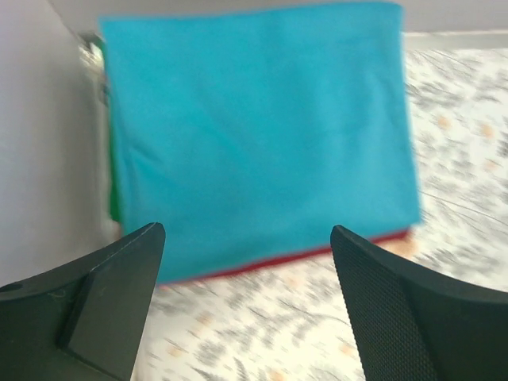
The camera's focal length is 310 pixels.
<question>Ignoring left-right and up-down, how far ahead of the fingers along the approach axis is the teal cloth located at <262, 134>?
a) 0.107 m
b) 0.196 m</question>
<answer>a</answer>
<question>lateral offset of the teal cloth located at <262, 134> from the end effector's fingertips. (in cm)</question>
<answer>1.2 cm to the right</answer>
